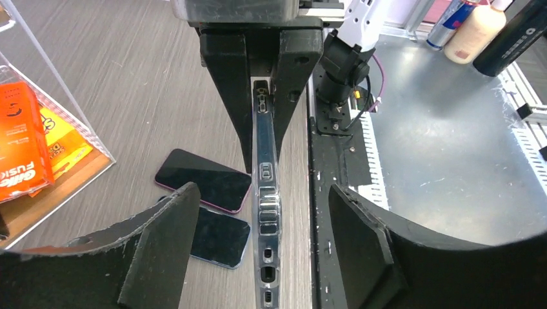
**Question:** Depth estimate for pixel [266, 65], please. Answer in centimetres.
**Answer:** About 18.9 cm.

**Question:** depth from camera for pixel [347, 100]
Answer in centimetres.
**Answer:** About 57.9 cm.

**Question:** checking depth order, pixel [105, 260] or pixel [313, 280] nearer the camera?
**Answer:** Pixel [105, 260].

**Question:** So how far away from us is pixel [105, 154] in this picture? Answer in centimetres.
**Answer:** About 43.2 cm.

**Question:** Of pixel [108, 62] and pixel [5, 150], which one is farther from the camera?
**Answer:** Pixel [108, 62].

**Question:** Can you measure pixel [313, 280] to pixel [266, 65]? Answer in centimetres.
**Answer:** About 33.0 cm.

